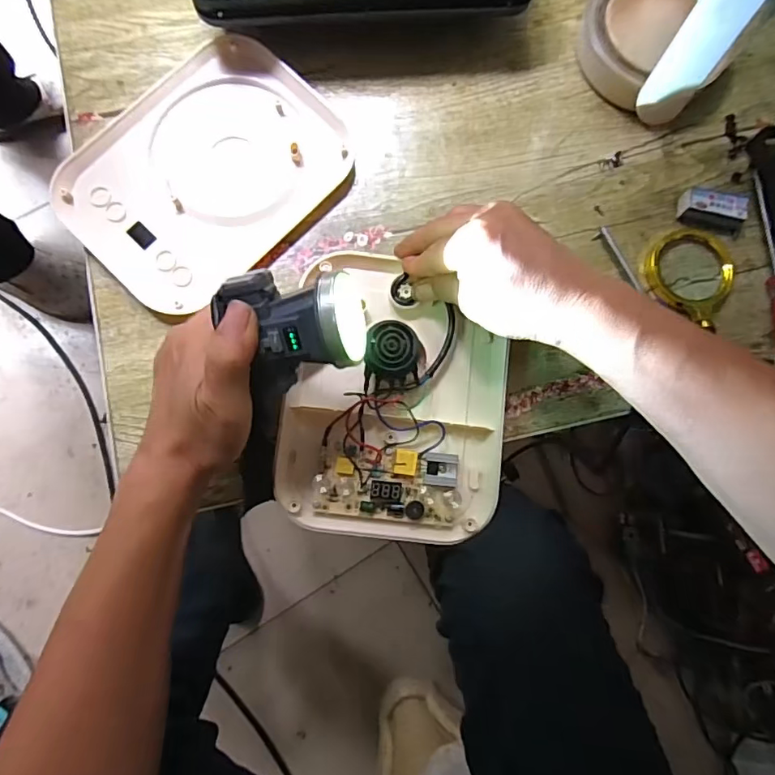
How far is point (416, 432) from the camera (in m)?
0.368
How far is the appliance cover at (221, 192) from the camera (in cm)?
42.6
